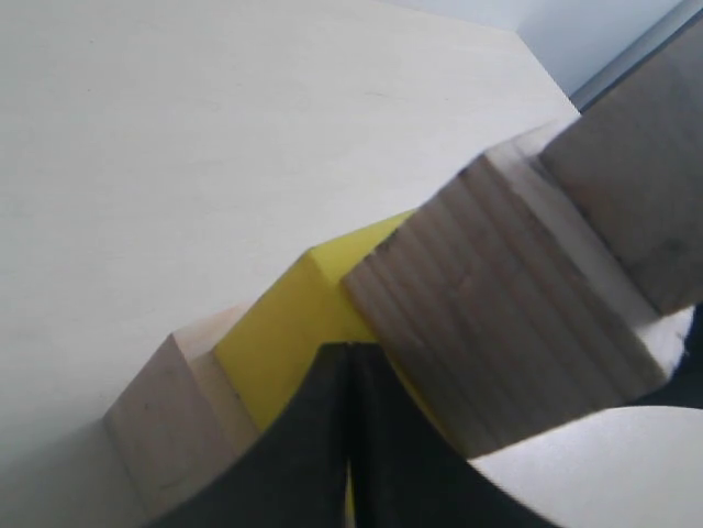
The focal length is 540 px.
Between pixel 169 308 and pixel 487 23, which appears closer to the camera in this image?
pixel 169 308

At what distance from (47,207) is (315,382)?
20.4 centimetres

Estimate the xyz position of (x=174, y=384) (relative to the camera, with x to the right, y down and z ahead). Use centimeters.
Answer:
(-5.5, 4.6, 17.2)

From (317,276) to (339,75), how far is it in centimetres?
36.8

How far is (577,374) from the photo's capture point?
0.100 m

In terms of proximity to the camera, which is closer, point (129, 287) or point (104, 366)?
point (104, 366)

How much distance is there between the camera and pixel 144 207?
27.7 cm

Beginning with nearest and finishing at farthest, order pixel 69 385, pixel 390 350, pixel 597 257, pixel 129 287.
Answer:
pixel 597 257 → pixel 390 350 → pixel 69 385 → pixel 129 287

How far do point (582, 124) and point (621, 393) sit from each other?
49 mm

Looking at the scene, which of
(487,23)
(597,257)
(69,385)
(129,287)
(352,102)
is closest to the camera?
(597,257)

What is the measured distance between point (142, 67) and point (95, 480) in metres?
0.234

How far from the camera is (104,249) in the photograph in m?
0.252

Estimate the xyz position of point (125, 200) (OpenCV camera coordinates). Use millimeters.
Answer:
(-112, -19, 273)

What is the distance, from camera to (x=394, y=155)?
1.473 ft

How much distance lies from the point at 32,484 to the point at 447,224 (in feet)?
0.579

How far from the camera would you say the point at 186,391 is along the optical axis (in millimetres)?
168

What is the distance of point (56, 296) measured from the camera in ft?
0.748

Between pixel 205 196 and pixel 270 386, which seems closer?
pixel 270 386

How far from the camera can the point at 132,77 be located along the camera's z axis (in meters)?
0.321

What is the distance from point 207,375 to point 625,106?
0.132 meters

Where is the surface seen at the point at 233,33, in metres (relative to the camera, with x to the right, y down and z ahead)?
(-0.086, -0.153, 0.406)

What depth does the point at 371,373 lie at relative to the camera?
0.326 ft

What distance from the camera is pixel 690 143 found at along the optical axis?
9.3cm
